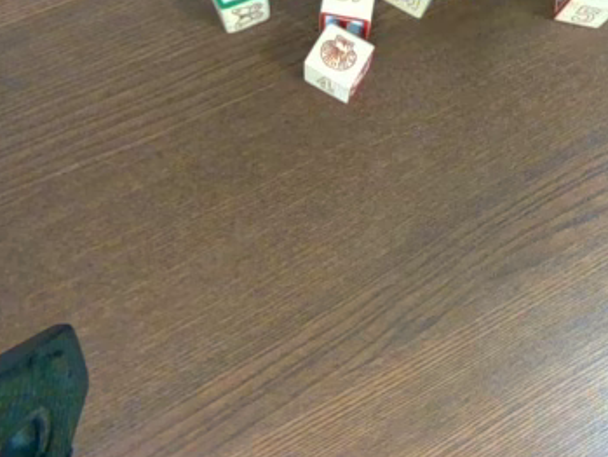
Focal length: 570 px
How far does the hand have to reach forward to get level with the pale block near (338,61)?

About 24.1 centimetres

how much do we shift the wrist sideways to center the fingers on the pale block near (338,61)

1.5 centimetres left

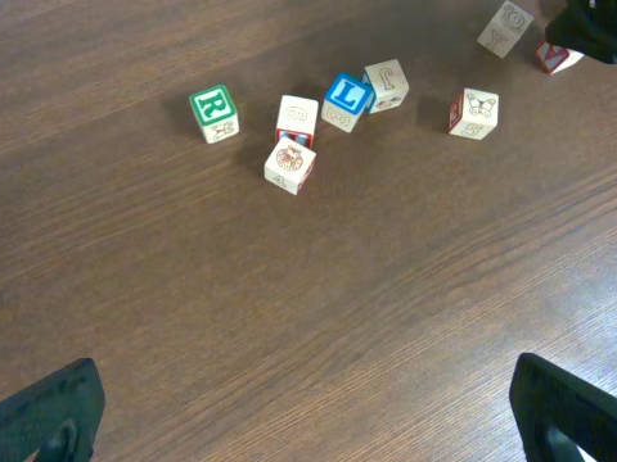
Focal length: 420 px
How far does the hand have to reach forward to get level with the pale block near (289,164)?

About 24.1 centimetres

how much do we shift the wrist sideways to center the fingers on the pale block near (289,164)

1.5 centimetres left

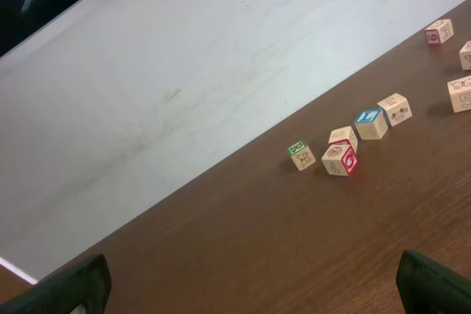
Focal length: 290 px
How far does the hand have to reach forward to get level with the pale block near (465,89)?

About 27.3 centimetres

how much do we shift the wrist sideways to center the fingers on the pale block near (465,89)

24.4 centimetres right

